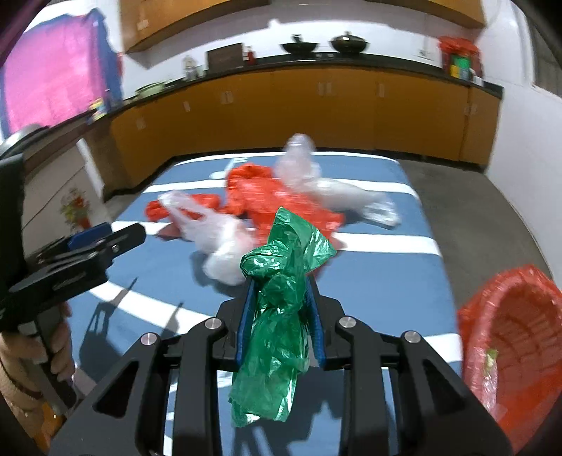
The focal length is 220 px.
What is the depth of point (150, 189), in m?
0.429
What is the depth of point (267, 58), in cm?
157.0
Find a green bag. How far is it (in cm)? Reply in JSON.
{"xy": [264, 383], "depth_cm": 7.8}
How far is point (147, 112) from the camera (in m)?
1.464
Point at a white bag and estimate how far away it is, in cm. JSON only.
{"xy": [221, 236], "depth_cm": 20.6}
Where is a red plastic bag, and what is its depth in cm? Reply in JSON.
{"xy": [254, 193], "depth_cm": 20.9}
